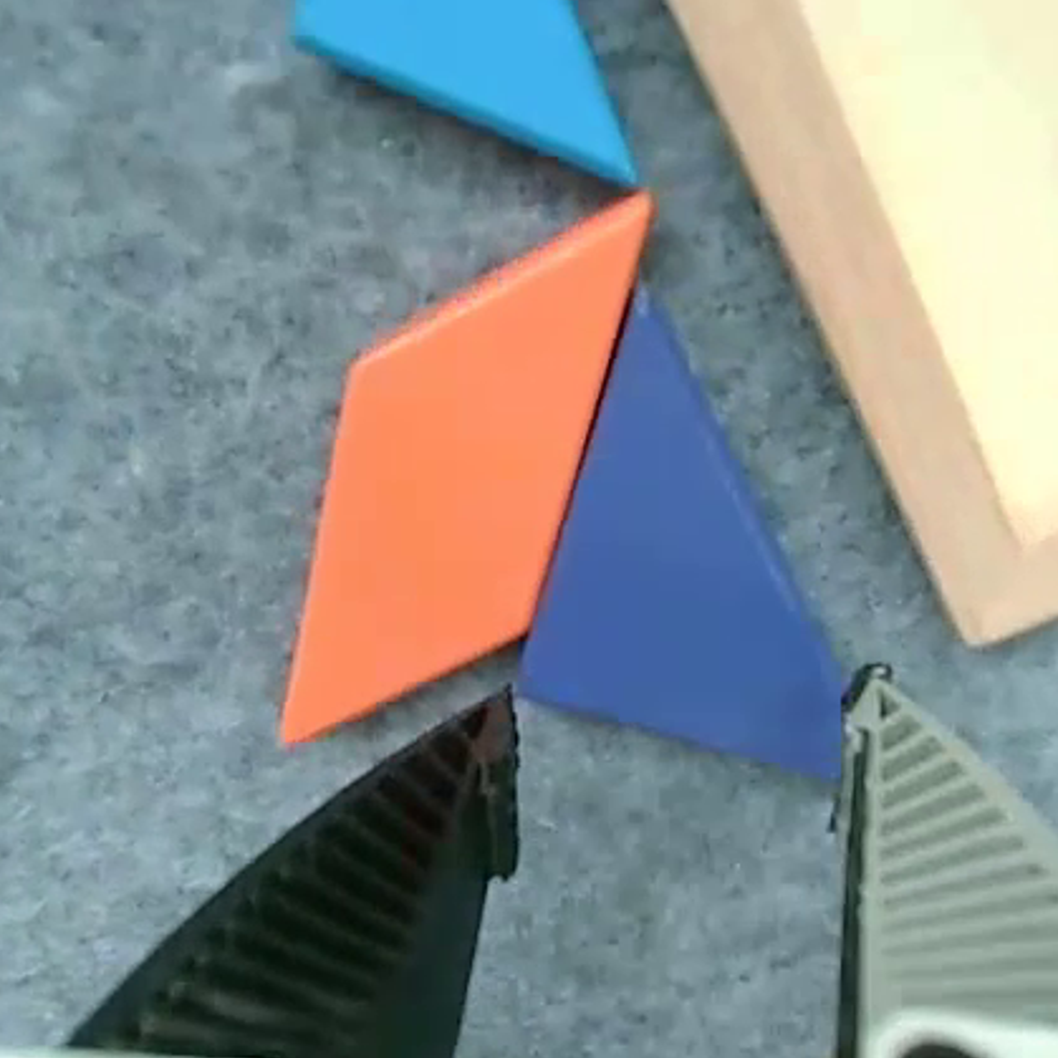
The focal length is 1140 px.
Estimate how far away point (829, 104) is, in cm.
10.9
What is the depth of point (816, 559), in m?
0.133
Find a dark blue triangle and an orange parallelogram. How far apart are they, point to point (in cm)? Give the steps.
Dark blue triangle: at (675, 630), depth ≈ 12.7 cm
Orange parallelogram: at (463, 427), depth ≈ 11.8 cm
Gap across the image ≈ 3.1 cm
Depth gap = 12.7 - 11.8 = 0.9 cm
Total distance = √(gap across the image² + depth gap²) = √(3.1² + 0.9²) = 3.2 cm
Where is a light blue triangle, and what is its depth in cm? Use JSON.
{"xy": [473, 36], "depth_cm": 10.3}
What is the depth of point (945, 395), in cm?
11.9
